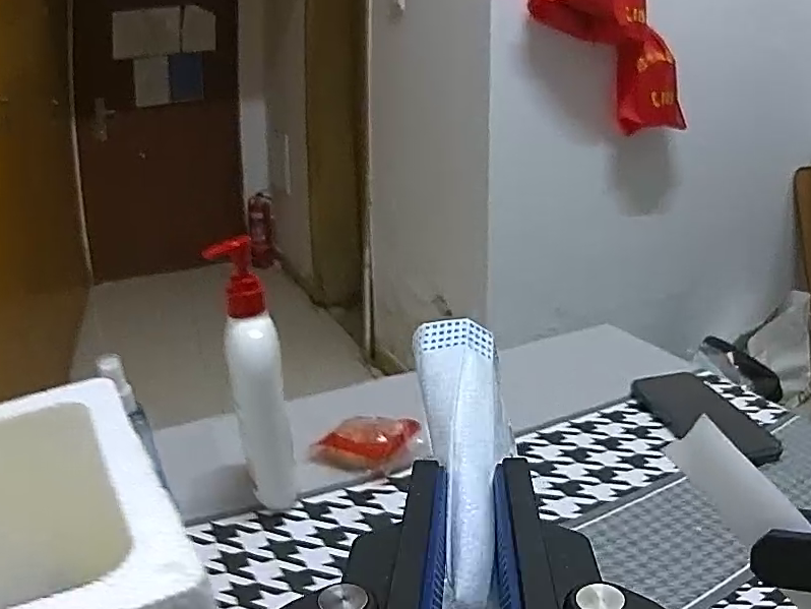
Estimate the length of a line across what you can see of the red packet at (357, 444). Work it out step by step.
True span ≈ 8.2 cm
Edge pixels: (314, 443), (411, 446)
Span in pixels = √((411 − 314)² + (446 − 443)²) = 97 px
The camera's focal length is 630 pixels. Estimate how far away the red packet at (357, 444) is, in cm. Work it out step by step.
Distance from the camera = focal length × true span ÷ span in pixels = 630 × 8.2 ÷ 97 = 53.3 cm
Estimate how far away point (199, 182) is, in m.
3.581
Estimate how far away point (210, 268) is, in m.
3.730
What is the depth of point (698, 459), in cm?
19.1
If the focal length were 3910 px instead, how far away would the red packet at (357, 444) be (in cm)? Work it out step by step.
Distance from the camera = focal length × true span ÷ span in pixels = 3910 × 8.2 ÷ 97 = 330.5 cm
